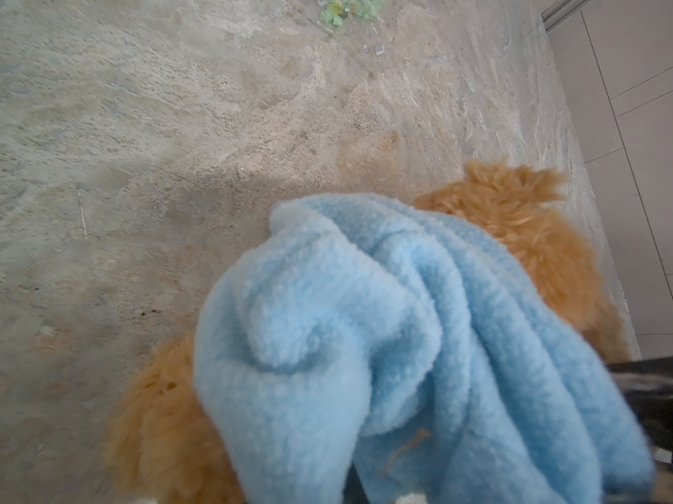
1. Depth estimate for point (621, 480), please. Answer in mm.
about 74 mm
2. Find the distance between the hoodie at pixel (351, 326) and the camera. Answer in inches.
about 2.6 in
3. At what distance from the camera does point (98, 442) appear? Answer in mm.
about 107 mm
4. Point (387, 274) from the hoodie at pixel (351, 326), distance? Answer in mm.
about 15 mm
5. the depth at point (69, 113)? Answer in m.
about 0.131 m
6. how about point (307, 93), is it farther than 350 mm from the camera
no
